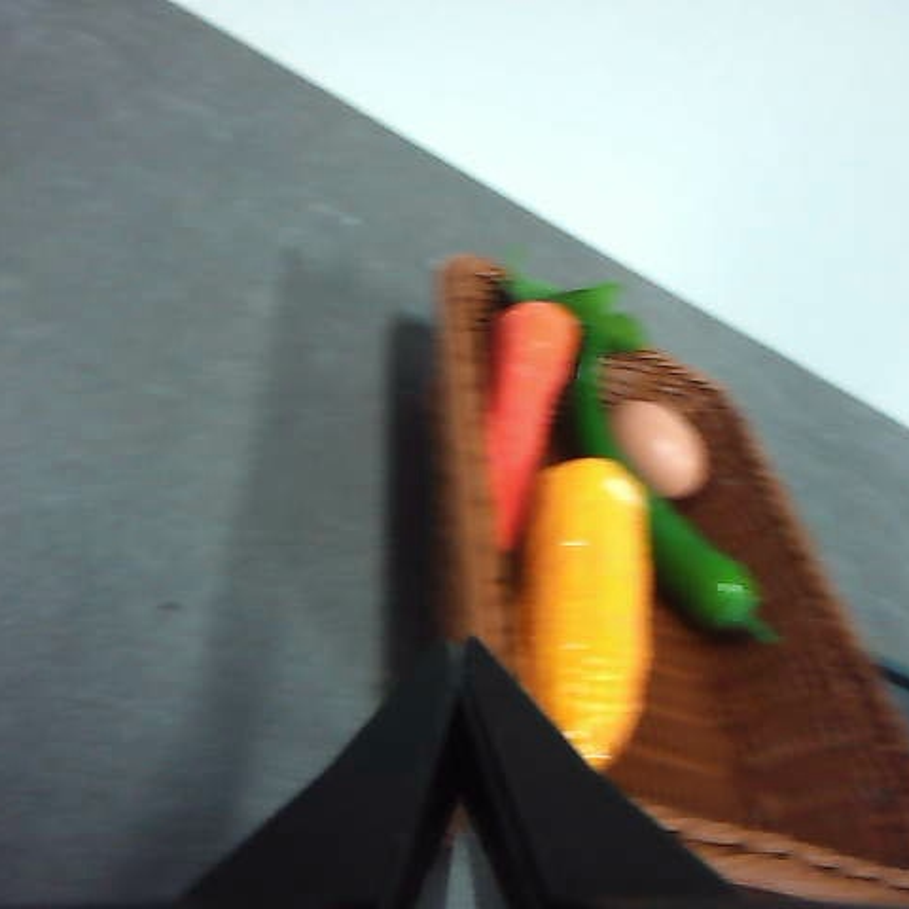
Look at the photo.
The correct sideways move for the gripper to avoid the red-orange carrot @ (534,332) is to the left.
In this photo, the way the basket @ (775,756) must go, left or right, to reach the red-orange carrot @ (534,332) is left.
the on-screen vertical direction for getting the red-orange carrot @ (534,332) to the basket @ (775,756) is down
